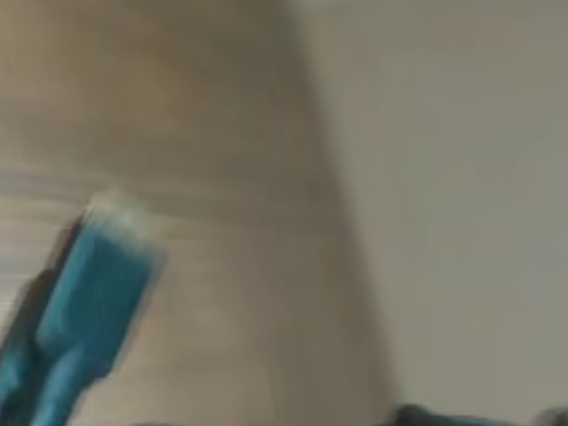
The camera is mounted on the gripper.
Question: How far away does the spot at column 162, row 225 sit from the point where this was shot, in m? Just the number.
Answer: 0.560

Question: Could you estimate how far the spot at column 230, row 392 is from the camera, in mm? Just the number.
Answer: 586

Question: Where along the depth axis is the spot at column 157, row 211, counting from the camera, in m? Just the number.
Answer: 0.557

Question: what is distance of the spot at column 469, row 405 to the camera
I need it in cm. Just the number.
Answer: 86.0

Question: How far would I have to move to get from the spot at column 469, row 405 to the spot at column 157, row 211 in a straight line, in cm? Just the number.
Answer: 42.4

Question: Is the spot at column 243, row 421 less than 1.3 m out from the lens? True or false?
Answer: True

